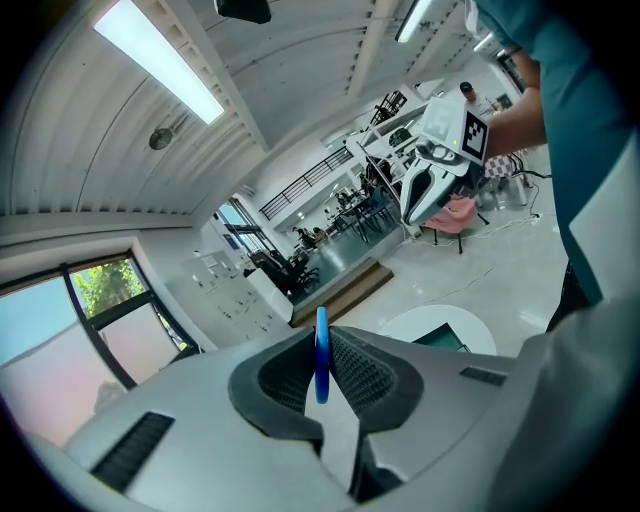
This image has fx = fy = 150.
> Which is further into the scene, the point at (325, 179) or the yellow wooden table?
Can't see any yellow wooden table.
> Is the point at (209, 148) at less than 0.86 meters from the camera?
No.
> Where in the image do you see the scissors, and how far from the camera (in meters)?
Scissors not found.
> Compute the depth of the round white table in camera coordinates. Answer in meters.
0.66
